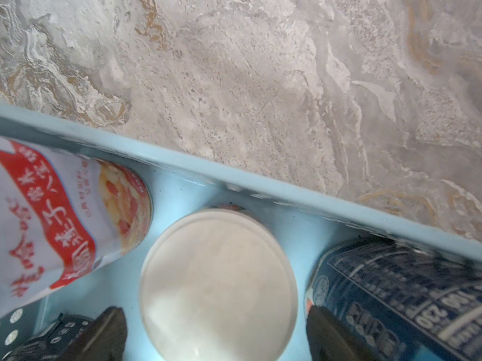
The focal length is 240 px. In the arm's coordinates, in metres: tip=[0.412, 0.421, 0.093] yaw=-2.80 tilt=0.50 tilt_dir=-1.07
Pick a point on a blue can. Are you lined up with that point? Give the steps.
Blue can: pixel (463, 330)
Where the gripper would land: (222, 319)
Gap right in the image ≈ 0.077 m
Gap up in the image ≈ 0.008 m (as if seen from straight overhead; perspective puts the point's pixel below the landing spot)
Image right, in the arm's axes = (cos(yaw), sin(yaw)) = (cos(-2.80), sin(-2.80)) = (-0.942, -0.335)
Image up, in the arm's axes = (-sin(yaw), cos(yaw)) = (0.335, -0.942)
Move = gap right · image right + gap up · image up = 0.077 · (-0.942, -0.335) + 0.008 · (0.335, -0.942) = (-0.070, -0.033) m
Target = tip + move = (0.412, 0.421) + (-0.070, -0.033) = (0.342, 0.388) m
Distance to move = √((-0.070)² + (-0.033)²) = 0.077 m
Lined up (within 0.02 m)? 0.077 ≥ 0.02, so no
